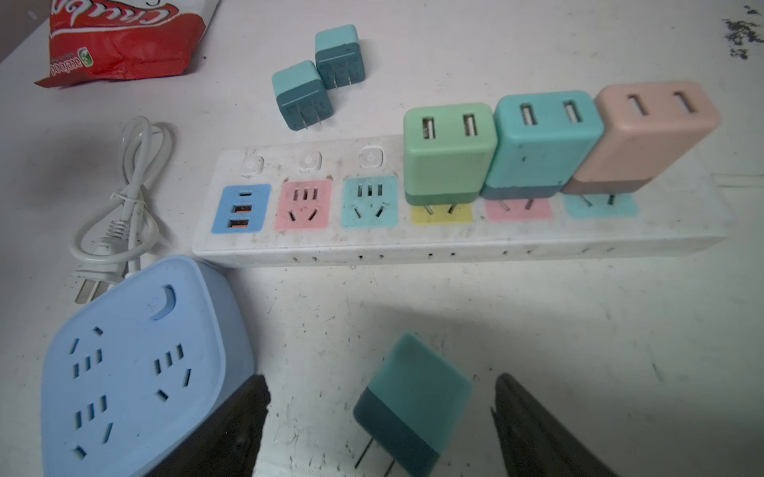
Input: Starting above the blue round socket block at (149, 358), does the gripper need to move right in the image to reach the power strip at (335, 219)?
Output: yes
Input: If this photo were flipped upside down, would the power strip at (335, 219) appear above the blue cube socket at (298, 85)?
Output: yes
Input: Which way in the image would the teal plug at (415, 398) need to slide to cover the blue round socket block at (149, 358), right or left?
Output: left
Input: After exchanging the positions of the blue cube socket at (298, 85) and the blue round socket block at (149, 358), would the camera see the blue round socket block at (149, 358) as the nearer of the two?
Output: no
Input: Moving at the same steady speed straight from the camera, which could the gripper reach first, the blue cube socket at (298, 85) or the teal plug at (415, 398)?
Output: the teal plug
